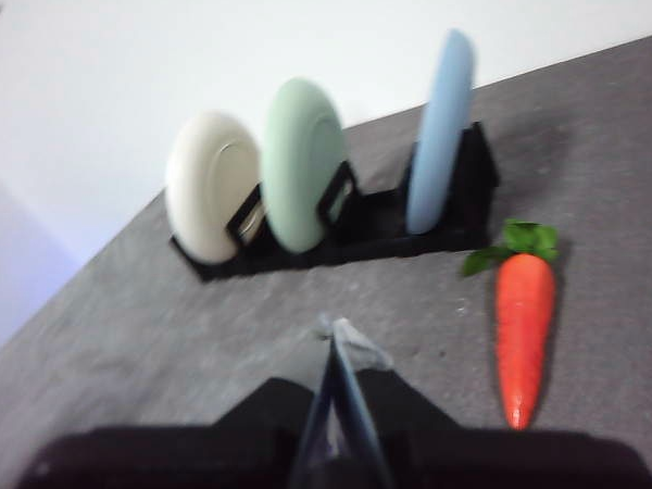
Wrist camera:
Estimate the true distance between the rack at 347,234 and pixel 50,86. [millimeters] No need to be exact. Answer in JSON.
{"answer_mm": 856}
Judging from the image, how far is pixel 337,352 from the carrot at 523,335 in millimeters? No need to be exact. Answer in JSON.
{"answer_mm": 276}
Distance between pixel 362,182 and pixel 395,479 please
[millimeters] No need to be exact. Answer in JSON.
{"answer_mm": 648}
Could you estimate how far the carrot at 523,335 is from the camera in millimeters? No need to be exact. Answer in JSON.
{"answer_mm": 346}
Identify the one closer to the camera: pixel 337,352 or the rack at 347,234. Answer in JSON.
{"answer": "pixel 337,352"}
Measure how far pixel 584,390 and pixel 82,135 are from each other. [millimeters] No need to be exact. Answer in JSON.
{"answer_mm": 1151}
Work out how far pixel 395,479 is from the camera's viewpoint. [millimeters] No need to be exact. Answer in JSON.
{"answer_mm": 67}
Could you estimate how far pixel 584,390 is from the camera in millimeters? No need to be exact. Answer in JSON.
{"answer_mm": 324}
